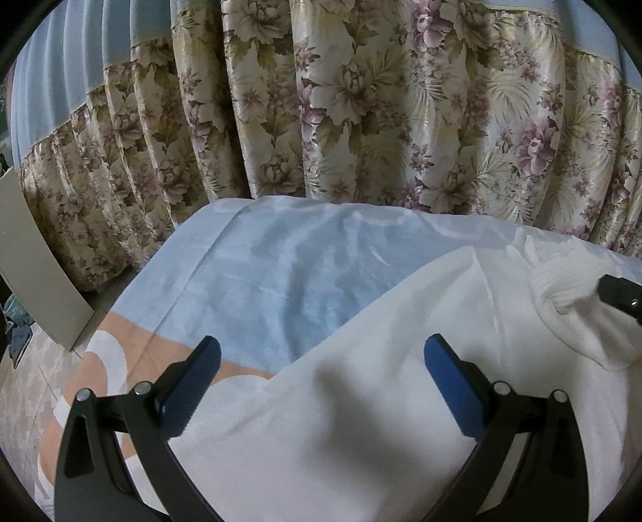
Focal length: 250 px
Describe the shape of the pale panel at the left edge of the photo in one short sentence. It is a flat panel with straight edges.
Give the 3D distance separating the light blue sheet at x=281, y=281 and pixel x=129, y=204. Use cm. 90.5 cm
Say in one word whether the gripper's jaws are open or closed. Open
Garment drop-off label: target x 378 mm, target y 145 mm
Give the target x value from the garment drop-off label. 378 mm
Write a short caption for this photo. Robot gripper over a white garment on a bed
